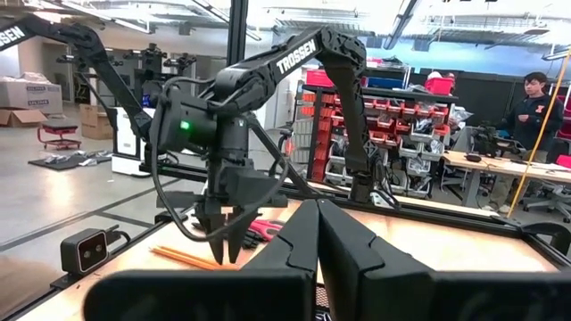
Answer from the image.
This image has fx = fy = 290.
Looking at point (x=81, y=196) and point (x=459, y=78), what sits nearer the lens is point (x=81, y=196).
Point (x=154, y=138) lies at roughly 0.33 meters from the camera.
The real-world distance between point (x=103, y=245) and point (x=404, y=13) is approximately 4.90 meters.
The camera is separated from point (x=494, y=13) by 3.96 meters.
